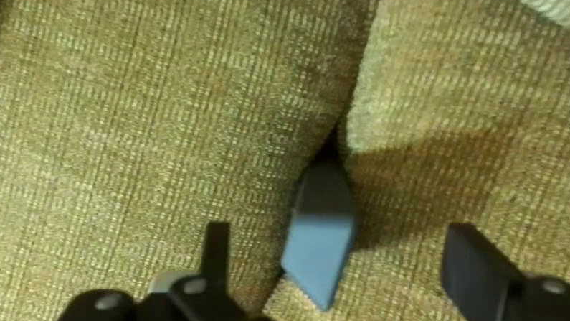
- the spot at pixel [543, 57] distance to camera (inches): 9.9
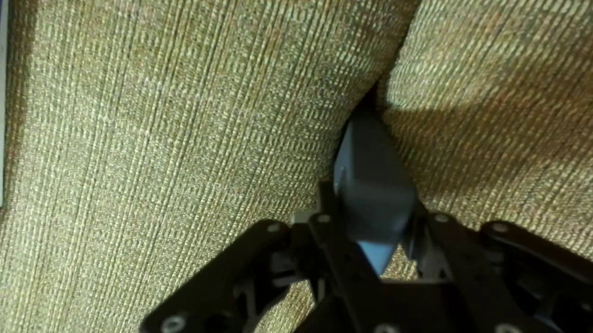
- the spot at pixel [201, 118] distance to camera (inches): 7.5
